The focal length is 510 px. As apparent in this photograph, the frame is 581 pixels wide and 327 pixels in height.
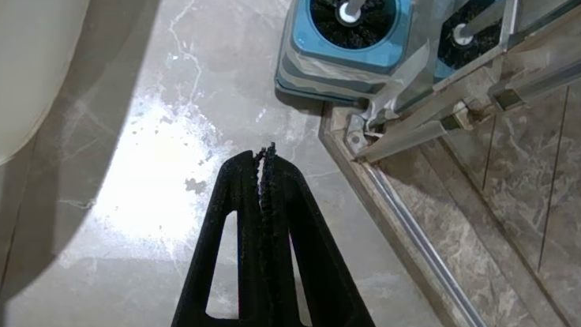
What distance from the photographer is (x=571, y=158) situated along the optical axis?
2.156 ft

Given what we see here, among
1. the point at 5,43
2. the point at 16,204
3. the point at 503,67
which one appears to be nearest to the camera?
the point at 503,67

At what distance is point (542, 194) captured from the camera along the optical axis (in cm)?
64.3

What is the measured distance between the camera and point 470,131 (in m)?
0.640

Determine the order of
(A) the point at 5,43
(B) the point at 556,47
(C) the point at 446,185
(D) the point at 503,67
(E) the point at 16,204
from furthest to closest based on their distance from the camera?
(C) the point at 446,185
(E) the point at 16,204
(A) the point at 5,43
(D) the point at 503,67
(B) the point at 556,47

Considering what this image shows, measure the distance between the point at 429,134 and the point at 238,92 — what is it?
266 mm

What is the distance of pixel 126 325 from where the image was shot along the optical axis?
561 millimetres

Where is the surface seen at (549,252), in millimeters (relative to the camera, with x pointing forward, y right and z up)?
(635, 292, -104)

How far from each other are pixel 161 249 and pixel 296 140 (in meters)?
0.207

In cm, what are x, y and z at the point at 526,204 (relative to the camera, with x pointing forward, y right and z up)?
(63.8, 26.7, -4.9)

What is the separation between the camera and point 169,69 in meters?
0.604

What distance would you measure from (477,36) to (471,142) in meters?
0.297

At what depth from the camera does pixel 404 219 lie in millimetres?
583

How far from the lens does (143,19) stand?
60.4cm

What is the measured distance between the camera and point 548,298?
2.062 ft

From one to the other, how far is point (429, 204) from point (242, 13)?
312mm

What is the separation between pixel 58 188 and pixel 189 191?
0.507ft

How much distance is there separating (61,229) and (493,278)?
1.614 ft

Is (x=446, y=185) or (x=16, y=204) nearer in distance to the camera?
(x=16, y=204)

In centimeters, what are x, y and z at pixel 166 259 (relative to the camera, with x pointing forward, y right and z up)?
(57.9, -14.8, -11.3)

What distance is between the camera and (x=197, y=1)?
62.0 centimetres

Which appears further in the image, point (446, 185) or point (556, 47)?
point (446, 185)
